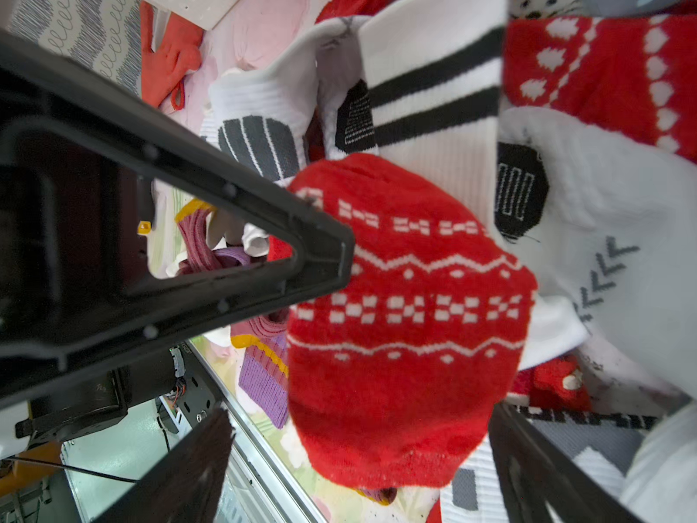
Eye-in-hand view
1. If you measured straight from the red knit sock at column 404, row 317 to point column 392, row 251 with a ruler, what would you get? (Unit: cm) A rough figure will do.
2
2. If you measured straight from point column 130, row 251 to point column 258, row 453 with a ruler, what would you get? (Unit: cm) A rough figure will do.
32
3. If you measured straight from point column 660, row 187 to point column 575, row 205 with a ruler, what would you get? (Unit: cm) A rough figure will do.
3
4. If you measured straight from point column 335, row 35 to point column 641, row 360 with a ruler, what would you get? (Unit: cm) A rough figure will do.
20
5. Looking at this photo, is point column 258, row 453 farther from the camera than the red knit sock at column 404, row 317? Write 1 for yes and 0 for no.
1
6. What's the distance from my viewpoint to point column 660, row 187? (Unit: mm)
121
